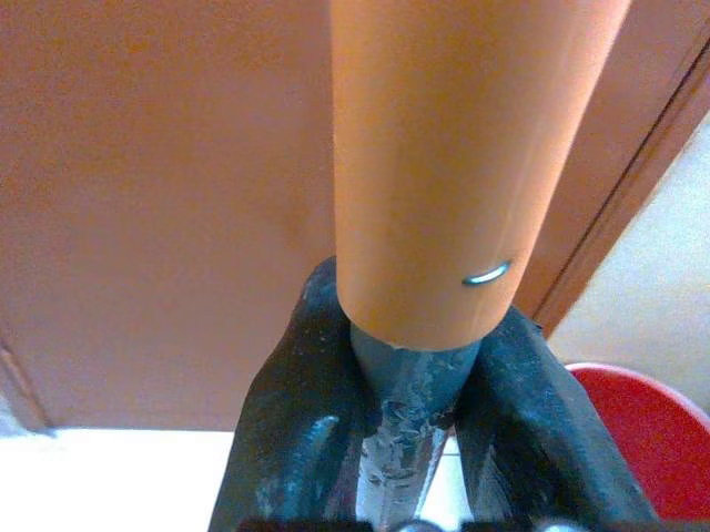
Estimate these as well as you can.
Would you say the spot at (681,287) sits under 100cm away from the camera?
Yes.
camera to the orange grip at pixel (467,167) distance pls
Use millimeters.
60mm.
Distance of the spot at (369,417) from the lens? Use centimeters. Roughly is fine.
8cm.
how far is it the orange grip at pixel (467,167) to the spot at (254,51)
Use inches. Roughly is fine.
16in.
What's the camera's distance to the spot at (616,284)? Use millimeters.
675mm.
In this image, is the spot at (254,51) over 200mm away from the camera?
Yes.
